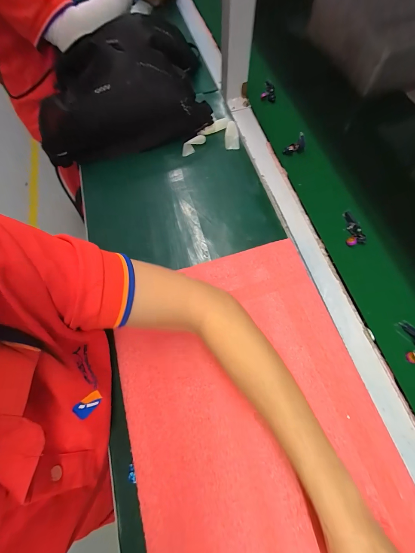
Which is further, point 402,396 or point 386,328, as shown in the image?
point 386,328

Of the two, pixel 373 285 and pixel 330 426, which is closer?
pixel 330 426

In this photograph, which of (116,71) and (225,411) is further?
(116,71)

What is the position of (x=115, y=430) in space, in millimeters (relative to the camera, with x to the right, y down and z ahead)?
(-108, 180, 290)

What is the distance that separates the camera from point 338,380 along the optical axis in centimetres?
28.5

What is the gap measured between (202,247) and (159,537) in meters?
0.328

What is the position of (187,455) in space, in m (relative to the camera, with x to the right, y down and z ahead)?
(-0.021, 0.191, 0.265)

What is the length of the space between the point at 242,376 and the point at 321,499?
4.61 inches

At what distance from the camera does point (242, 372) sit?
0.232 m

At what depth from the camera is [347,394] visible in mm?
278

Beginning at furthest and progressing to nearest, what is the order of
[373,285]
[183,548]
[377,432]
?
[373,285], [377,432], [183,548]

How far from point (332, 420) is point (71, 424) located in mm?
265

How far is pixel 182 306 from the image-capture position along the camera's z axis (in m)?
0.237

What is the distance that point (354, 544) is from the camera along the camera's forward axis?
0.646 feet

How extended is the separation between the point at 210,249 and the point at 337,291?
0.187 meters

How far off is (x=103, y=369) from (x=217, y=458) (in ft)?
0.505

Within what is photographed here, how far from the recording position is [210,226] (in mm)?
387

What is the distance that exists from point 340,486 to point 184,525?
0.506ft

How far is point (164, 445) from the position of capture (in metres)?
0.269

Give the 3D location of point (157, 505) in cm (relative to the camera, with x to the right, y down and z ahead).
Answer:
(-5.0, 23.0, 24.9)

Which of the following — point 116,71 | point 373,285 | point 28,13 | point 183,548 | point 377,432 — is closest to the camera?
point 183,548

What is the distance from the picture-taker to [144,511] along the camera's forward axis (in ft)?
0.812

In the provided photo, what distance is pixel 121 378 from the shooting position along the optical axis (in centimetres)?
29.7
